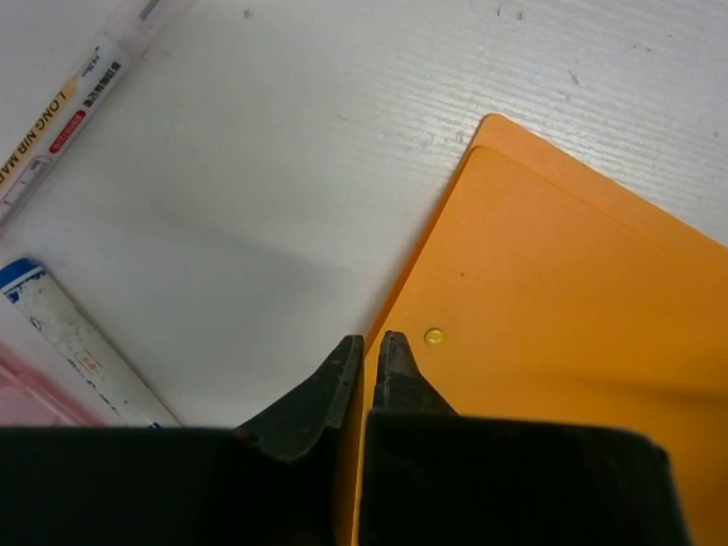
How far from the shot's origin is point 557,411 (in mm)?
219

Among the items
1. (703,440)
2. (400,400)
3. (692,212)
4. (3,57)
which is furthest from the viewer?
(703,440)

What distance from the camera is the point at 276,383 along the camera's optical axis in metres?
0.21

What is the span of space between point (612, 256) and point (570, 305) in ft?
0.09

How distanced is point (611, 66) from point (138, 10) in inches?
6.54

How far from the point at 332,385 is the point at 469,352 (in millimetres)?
117

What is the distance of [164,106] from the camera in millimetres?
179

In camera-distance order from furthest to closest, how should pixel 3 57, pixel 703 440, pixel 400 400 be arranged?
pixel 703 440 → pixel 3 57 → pixel 400 400

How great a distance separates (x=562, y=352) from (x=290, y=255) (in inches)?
4.86

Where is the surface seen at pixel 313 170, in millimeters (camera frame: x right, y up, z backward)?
(-19, 38, -187)

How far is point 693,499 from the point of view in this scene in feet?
0.78

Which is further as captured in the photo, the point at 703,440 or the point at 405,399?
the point at 703,440

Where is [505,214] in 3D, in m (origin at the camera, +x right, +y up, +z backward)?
(0.055, 0.022, -0.191)

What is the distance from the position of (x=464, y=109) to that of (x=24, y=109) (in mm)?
156

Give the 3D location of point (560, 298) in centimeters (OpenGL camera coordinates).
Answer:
(8.3, -1.1, -20.4)

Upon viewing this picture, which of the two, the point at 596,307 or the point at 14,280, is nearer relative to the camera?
the point at 14,280

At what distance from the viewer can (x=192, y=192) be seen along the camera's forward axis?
0.618ft

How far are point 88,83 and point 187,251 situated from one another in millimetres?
65

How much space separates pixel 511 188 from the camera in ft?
0.62

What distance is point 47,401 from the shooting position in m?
0.20

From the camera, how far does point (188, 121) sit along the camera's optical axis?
181 mm

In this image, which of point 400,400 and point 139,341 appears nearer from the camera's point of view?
point 400,400

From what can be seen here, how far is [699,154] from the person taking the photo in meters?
0.19
